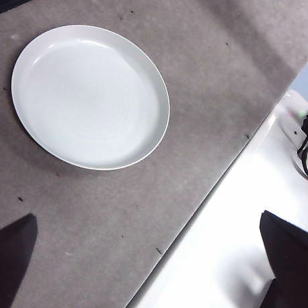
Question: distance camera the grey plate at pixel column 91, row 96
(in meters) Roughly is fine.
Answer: ~0.37 m

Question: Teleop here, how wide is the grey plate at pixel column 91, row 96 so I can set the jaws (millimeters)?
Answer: ~188 mm

